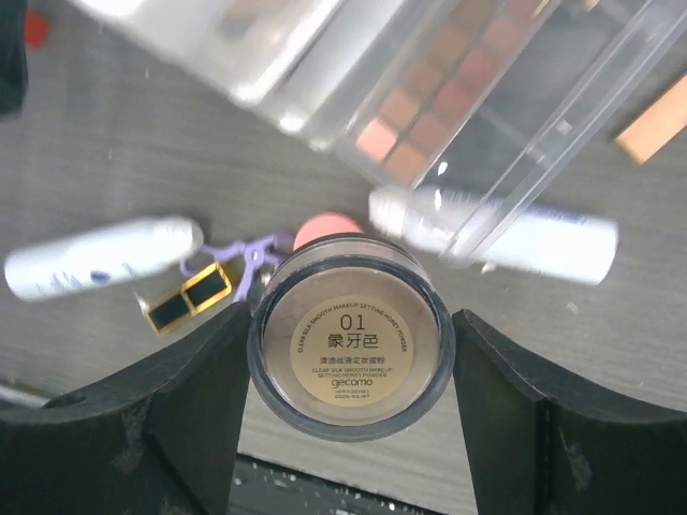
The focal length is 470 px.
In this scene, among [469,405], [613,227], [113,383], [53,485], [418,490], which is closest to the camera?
[53,485]

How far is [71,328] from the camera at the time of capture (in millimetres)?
408

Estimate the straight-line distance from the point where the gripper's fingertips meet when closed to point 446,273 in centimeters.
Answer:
20.2

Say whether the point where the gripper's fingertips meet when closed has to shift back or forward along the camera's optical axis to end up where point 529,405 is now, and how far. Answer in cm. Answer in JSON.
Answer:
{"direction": "back", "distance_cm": 7.0}

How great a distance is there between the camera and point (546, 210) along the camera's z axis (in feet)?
0.956

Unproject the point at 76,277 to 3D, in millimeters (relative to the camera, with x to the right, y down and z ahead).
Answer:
(-202, 15, 357)

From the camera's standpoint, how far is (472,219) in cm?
28.5

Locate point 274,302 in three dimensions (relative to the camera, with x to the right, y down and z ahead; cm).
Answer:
(-2.0, 1.3, 13.7)

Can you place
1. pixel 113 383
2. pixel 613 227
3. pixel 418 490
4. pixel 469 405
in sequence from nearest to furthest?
pixel 113 383 → pixel 469 405 → pixel 613 227 → pixel 418 490

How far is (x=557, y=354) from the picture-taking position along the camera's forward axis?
32.5 centimetres

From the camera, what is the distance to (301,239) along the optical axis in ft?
1.123

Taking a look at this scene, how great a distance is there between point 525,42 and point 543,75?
0.096 feet

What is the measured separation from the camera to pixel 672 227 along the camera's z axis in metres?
0.304

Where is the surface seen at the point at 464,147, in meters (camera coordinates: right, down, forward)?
(0.072, -0.065, 0.273)

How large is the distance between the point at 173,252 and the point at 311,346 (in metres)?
0.240

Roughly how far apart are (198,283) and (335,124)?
0.167 meters

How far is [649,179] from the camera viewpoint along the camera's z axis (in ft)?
1.001

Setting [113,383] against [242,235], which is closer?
[113,383]

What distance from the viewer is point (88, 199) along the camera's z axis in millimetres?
395

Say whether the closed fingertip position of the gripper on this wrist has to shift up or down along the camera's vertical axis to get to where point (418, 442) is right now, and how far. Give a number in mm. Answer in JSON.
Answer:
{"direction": "down", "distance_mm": 122}

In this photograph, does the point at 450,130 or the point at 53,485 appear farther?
the point at 450,130

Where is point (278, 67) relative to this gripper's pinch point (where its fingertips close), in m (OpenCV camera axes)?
(-0.032, -0.107, 0.064)

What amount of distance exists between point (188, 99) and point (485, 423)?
34.7 cm

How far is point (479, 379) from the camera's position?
11.3 cm

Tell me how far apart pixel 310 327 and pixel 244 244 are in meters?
0.228

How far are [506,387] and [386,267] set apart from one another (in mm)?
52

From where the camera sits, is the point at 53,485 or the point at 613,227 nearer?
the point at 53,485
